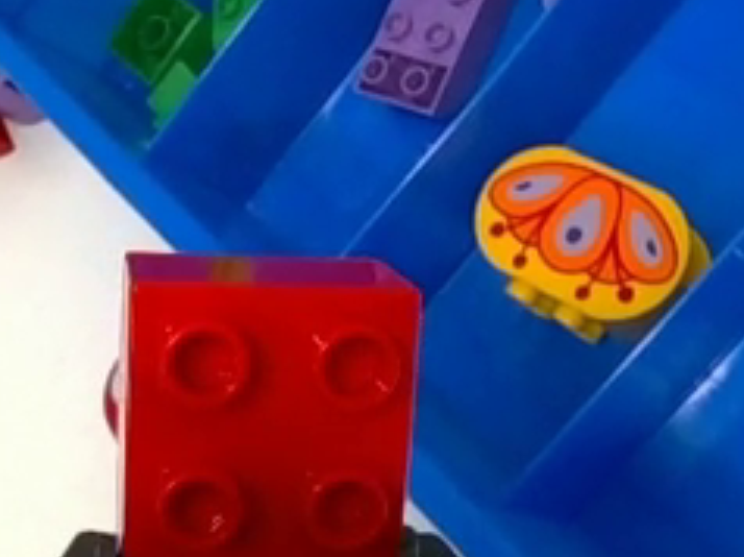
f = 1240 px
**Question:** If you set aside whichever of the red lego seen at (x=267, y=367) and the yellow lego seen at (x=592, y=245) is farther from the camera, is the yellow lego seen at (x=592, y=245) what remains?
**Answer:** no

**Question:** From the camera's view, a person staring at the yellow lego seen at (x=592, y=245) hears 'look at the red lego seen at (x=267, y=367)'. Which way do they turn, right or left?
**Answer:** left

**Question:** If the yellow lego seen at (x=592, y=245) should be pushed away from the red lego seen at (x=267, y=367), do the fingers go on its left or right side in the camera image?
**Answer:** left

**Question:** If something moved straight from the lens to each object at the same pace, which trip, to the red lego seen at (x=267, y=367) or the yellow lego seen at (x=592, y=245), would be slower?
**Answer:** the yellow lego

